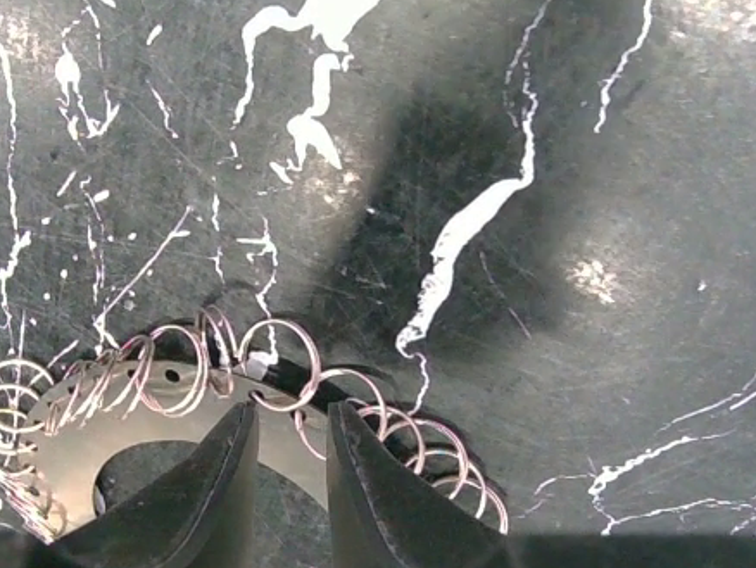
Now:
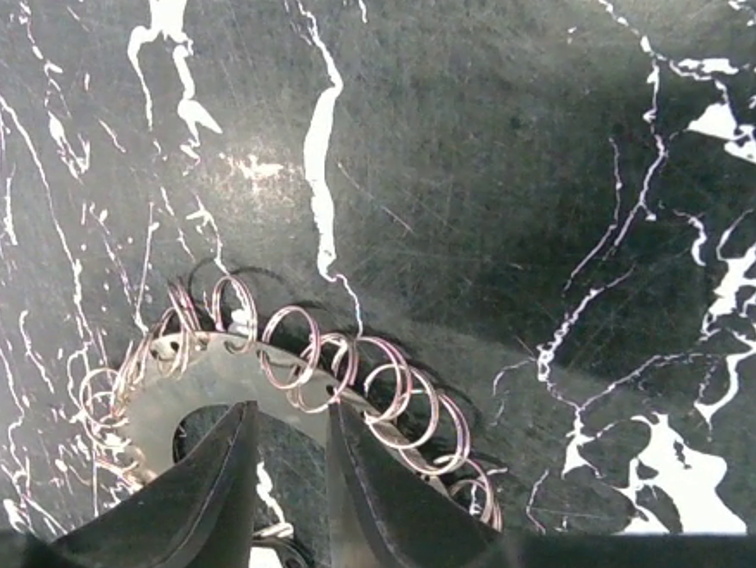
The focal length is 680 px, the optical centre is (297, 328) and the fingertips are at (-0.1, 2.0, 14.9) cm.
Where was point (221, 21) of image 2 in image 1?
[409, 53]
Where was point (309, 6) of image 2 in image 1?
[538, 88]
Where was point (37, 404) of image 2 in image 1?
out of view
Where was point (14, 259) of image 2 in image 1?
out of view
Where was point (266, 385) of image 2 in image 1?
[286, 441]
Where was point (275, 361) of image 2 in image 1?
[311, 423]
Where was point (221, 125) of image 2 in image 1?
[345, 162]
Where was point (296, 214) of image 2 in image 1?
[397, 283]
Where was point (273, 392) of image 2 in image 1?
[290, 448]
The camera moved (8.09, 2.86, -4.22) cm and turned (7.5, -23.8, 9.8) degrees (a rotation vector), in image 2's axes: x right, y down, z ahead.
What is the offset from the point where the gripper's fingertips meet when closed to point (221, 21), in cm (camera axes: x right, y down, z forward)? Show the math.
Same point in image 1: (409, 53)
Lens distortion: small
Corrected for the turn = (409, 53) rotated by (-7.5, 23.8, -9.8) degrees = (674, 77)
Shift in x = 674 − 221 = 453 px
Pixels from centre = 674 − 297 = 377 px
Depth = (focal length × move right − pixels from centre × move ahead) ÷ shift = (680 × 8.09 − 377 × (-4.22)) ÷ 453 = (5501.2 − (-1590.94)) ÷ 453 = 7092.14 ÷ 453 = 15.7 cm
Right of the camera = (x − centre x) × depth ÷ focal length = (221 − 297) × 15.7 ÷ 680 = -1.8 cm
Down from the camera = (y − centre y) × depth ÷ focal length = (21 − 328) × 15.7 ÷ 680 = -7.1 cm
From the fingertips = (right, down, depth) − fingertips = (-1.8, -7.1, 15.7) − (-0.1, 2.0, 14.9) = (-1.7, -9.1, 0.8) cm
Between the fingers? no
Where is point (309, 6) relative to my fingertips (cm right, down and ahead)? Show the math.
Same point in image 1: (538, 88)
Lens distortion: small
Corrected for the turn = (538, 88) rotated by (-7.5, 23.8, -9.8) degrees = (859, 63)
Shift in x = 859 − 309 = 550 px
Pixels from centre = 859 − 297 = 562 px
Depth = (focal length × move right − pixels from centre × move ahead) ÷ shift = (680 × 8.09 − 562 × (-4.22)) ÷ 550 = (5501.2 − (-2371.64)) ÷ 550 = 7872.84 ÷ 550 = 14.3 cm
Right of the camera = (x − centre x) × depth ÷ focal length = (309 − 297) × 14.3 ÷ 680 = 0.3 cm
Down from the camera = (y − centre y) × depth ÷ focal length = (6 − 328) × 14.3 ÷ 680 = -6.8 cm
From the fingertips = (right, down, depth) − fingertips = (0.3, -6.8, 14.3) − (-0.1, 2.0, 14.9) = (0.4, -8.8, -0.6) cm
Between the fingers? no
